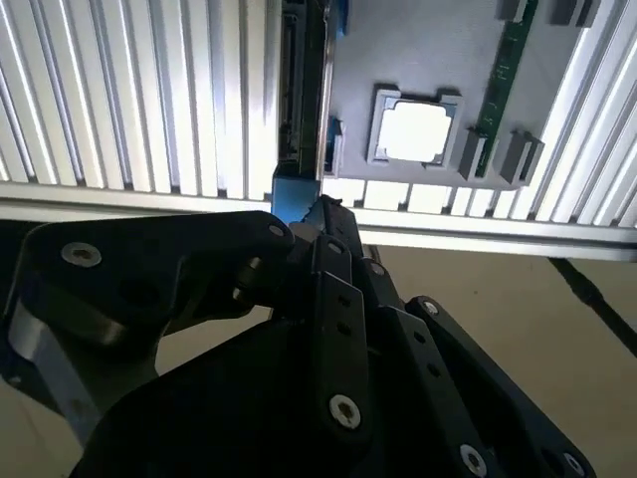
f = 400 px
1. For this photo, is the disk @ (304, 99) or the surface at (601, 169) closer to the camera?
disk @ (304, 99)
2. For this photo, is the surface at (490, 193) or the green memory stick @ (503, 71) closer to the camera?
green memory stick @ (503, 71)
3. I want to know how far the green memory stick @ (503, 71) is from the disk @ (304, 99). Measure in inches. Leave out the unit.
7.6
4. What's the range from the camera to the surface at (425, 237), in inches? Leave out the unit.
14.3
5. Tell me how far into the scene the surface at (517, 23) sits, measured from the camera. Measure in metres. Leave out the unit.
0.255
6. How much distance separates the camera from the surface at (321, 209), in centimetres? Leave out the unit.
15.5
